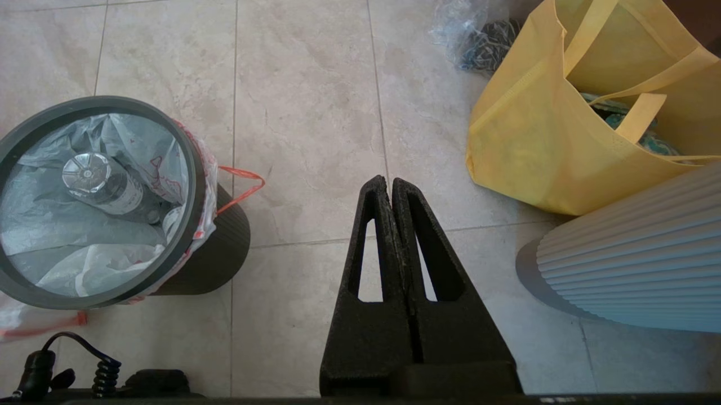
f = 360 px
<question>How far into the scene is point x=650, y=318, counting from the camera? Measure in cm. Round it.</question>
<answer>41 cm or so.</answer>
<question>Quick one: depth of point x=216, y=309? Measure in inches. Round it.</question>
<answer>Depth: 26 in.</answer>
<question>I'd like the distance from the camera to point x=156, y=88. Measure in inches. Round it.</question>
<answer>Maybe 31 in.</answer>
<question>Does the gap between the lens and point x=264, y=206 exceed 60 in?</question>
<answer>nope</answer>
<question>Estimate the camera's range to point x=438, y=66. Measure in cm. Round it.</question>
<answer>The depth is 77 cm.</answer>
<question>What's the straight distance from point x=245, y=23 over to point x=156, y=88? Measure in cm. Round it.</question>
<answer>Looks like 25 cm.</answer>
